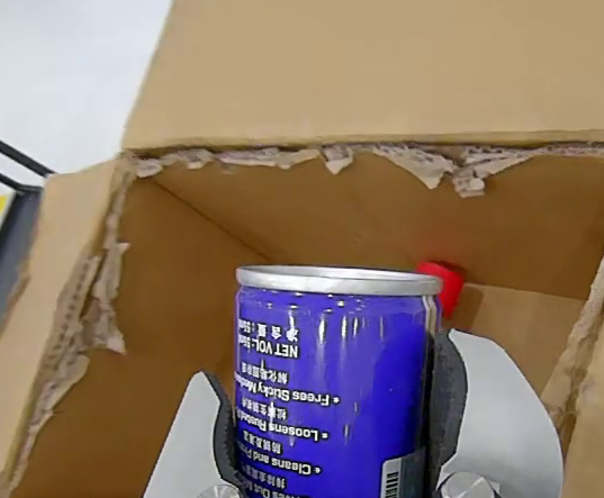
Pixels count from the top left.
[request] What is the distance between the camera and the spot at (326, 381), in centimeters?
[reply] Approximately 9.6 centimeters
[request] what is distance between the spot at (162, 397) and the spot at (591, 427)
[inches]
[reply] Approximately 12.0 inches
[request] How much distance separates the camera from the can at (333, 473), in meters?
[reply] Approximately 0.096 meters
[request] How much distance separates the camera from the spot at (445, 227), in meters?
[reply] Approximately 0.291 meters
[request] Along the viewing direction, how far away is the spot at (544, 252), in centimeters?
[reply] Approximately 27.9 centimeters
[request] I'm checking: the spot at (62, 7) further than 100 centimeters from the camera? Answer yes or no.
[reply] Yes
